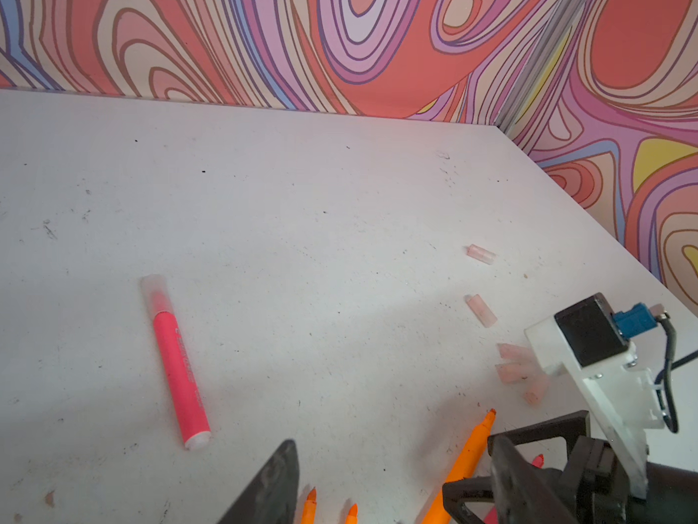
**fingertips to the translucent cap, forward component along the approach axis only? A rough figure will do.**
Approx. 181 millimetres.

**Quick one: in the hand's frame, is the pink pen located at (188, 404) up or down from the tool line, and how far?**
88 millimetres down.

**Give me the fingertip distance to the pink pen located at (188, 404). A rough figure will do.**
Approx. 192 millimetres.

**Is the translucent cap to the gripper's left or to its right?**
Left.

